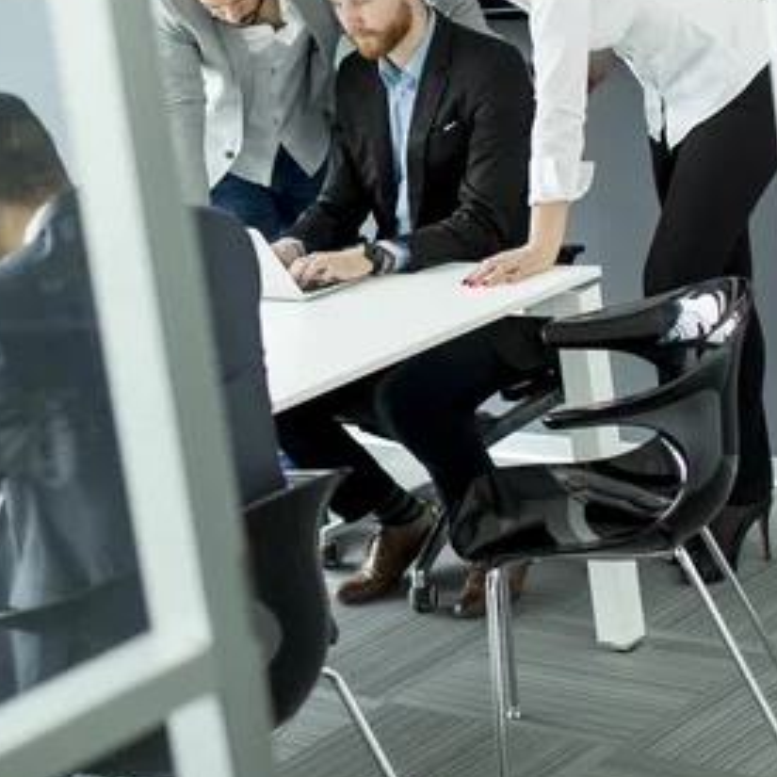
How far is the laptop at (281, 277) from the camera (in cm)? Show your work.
Endpoints: (247, 227), (346, 285)
Physical size ≈ 22.2 cm
Size in pixels = √((346 − 247)² + (285 − 227)²) = 115 px
Focal length ≈ 2080 px
Distance from the camera = focal length × physical size / size in pixels = 2080 × 22.2 / 115 = 401.5 cm
